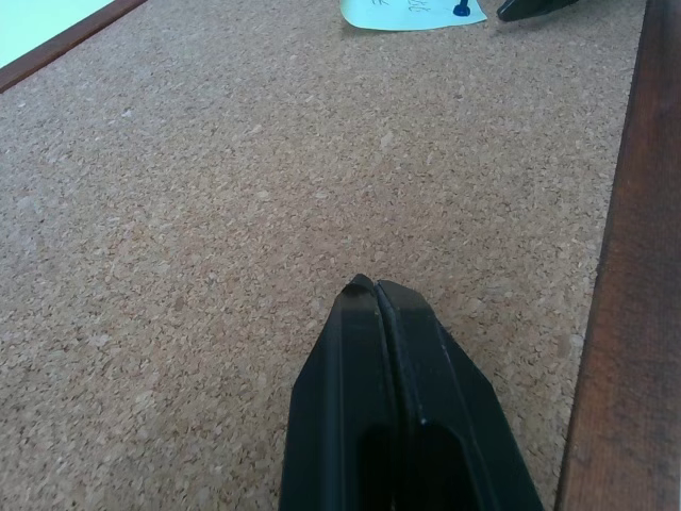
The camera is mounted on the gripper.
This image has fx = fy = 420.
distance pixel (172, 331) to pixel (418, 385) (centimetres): 7
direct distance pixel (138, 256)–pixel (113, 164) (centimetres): 5
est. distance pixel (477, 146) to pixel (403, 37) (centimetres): 8
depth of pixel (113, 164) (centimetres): 16
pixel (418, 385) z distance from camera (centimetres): 6
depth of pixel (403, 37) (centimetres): 19
